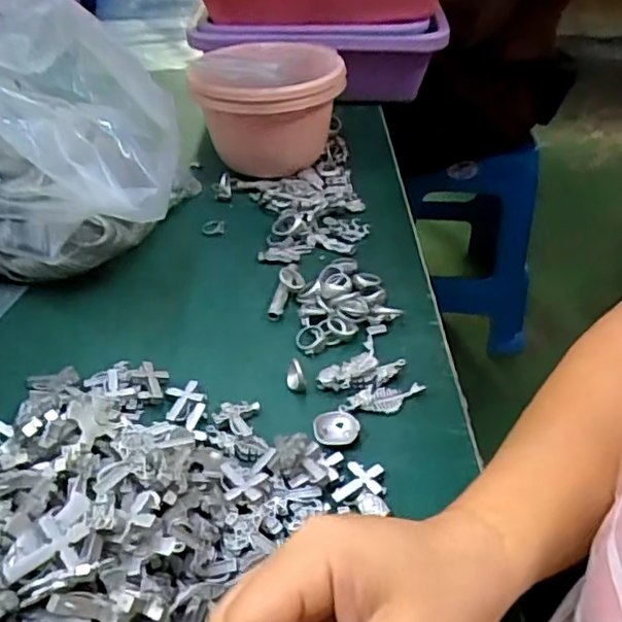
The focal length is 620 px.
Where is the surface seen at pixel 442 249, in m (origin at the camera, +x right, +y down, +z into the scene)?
(0.336, -0.157, 1.582)

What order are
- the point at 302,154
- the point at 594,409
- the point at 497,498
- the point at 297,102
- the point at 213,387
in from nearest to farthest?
the point at 497,498
the point at 594,409
the point at 213,387
the point at 297,102
the point at 302,154

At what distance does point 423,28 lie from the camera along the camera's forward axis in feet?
2.140

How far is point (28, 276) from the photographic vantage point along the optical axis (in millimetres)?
493

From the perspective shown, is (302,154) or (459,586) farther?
(302,154)

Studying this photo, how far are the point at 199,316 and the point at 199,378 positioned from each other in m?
0.075

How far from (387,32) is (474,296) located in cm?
77.5

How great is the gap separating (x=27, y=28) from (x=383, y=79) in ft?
1.253

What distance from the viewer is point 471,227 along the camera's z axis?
1.567 metres

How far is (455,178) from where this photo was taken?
1.155 metres

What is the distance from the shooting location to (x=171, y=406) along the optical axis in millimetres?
401

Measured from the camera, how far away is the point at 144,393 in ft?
1.330

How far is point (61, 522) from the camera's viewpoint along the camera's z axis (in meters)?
0.260

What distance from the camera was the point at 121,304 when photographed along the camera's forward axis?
1.624ft

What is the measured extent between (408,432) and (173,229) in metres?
0.293

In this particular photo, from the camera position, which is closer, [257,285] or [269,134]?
[257,285]

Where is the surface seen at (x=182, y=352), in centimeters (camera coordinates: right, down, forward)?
(-9.1, 3.0, 44.0)

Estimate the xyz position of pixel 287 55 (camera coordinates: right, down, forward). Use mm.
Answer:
(-24, -260, 629)

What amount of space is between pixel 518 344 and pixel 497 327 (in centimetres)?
8.7

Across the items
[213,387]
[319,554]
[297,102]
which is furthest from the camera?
[297,102]

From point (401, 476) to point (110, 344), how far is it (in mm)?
234

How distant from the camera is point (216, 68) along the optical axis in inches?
21.61

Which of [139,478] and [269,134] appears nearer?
[139,478]
